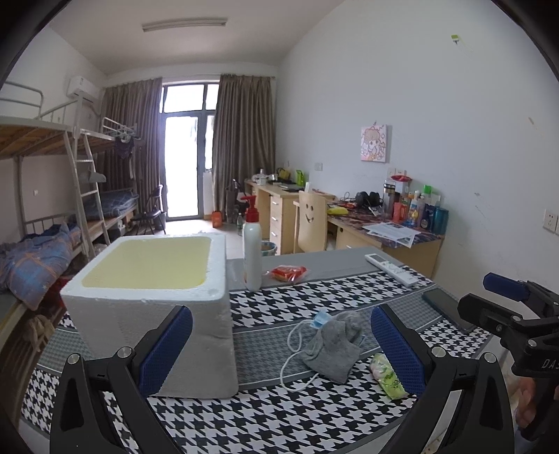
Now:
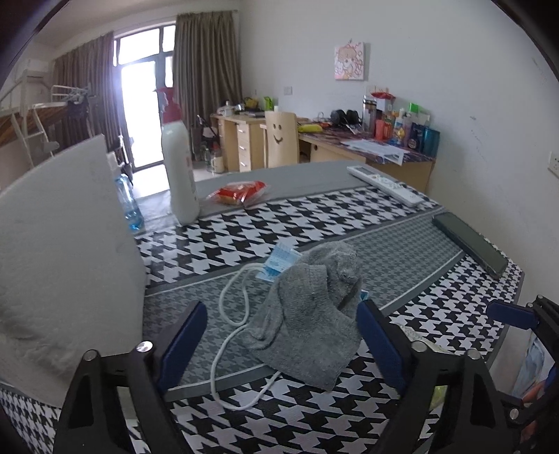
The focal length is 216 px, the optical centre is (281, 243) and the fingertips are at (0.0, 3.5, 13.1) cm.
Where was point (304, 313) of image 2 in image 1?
[333, 342]
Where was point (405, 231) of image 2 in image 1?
[399, 304]
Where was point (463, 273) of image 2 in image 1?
[436, 331]
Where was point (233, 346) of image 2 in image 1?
[292, 362]
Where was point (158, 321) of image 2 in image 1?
[244, 348]
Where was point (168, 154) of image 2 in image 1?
[250, 245]
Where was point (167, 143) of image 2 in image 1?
[250, 237]
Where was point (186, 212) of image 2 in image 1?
[254, 284]
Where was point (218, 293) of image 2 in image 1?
[283, 335]
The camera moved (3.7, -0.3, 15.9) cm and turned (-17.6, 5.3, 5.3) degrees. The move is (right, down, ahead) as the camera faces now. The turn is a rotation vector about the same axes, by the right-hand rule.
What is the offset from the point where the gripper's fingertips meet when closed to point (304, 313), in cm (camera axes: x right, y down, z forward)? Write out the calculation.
In image 1: (333, 342)
Lens distortion: too large to triangulate
Depth ≈ 12.1 cm
Right of the camera ≈ 1.4 cm
Down from the camera ≈ 4.1 cm
Offset = (right, down, depth) − fingertips = (1.4, 4.1, 12.1) − (0.0, 3.5, 13.1) = (1.4, 0.6, -1.0) cm
Would the fingertips close on that exact spot? yes
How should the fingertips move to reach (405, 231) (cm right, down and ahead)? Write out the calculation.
In image 1: (399, 304)
Lens distortion: too large to triangulate
Depth ≈ 27.6 cm
Right of the camera ≈ 18.0 cm
Down from the camera ≈ -1.7 cm
Offset = (right, down, depth) − fingertips = (18.0, -1.7, 27.6) − (0.0, 3.5, 13.1) = (18.0, -5.2, 14.5) cm
Would the fingertips close on that exact spot? no
